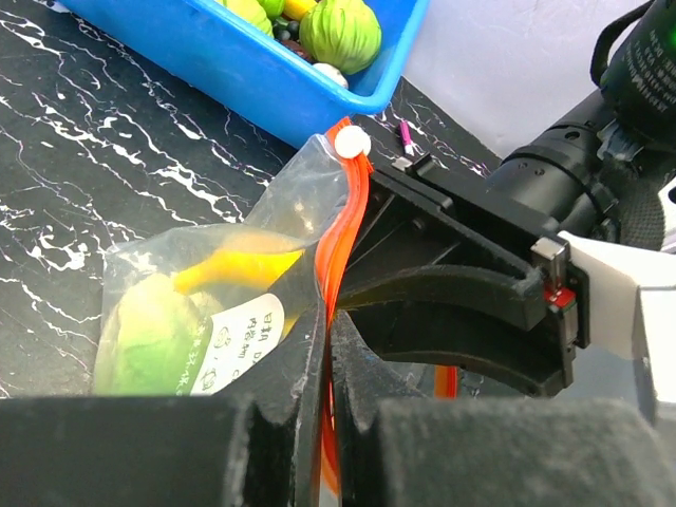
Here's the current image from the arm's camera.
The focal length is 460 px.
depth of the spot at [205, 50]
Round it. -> 18 in or so.
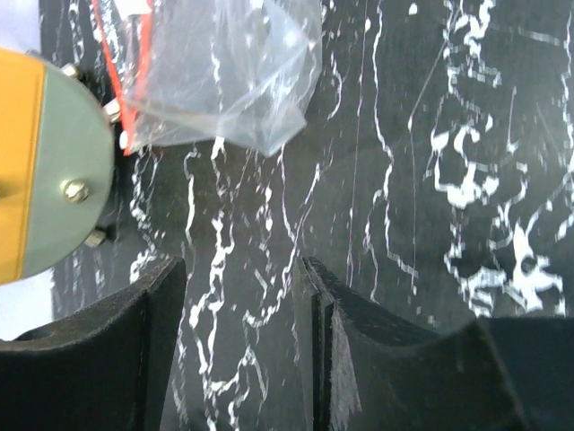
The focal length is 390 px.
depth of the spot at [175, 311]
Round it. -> 5 in or so.
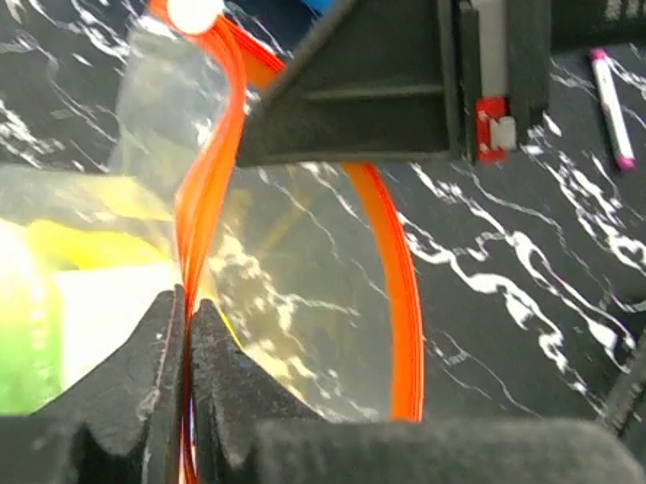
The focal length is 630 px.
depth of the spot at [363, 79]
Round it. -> 8 in or so.
